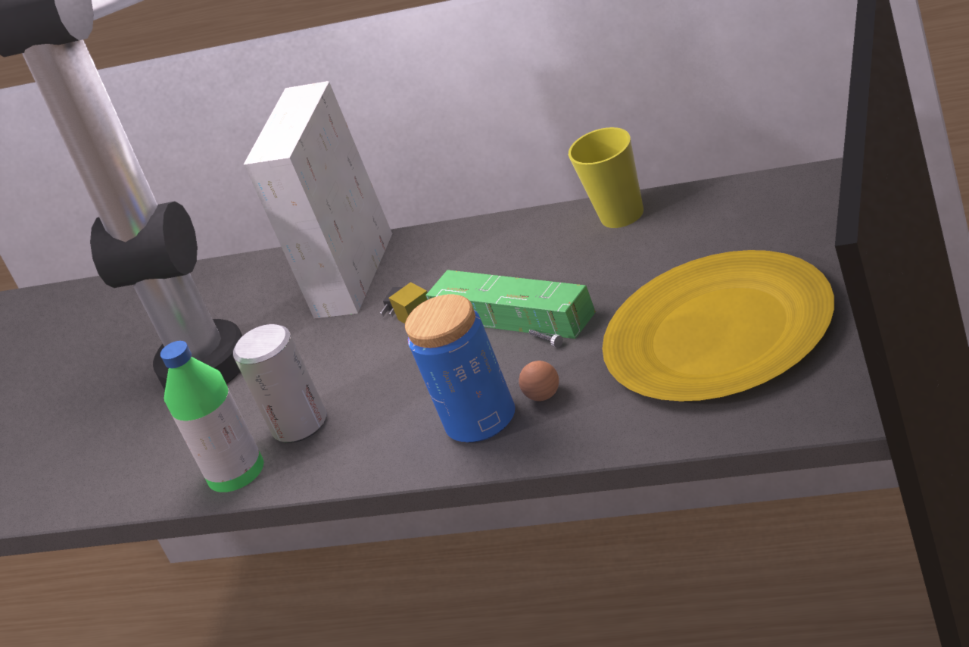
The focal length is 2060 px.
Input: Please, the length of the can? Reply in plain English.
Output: The maximum extent of the can is roughly 0.13 m.
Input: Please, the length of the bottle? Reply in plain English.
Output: The maximum extent of the bottle is roughly 0.18 m.
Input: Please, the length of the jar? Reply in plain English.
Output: The maximum extent of the jar is roughly 0.16 m.
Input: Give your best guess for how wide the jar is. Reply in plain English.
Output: Side to side, the width of the jar is about 0.08 m.
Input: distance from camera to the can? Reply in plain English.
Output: From the lens, the can is about 2.23 m away.
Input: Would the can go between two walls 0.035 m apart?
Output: No.
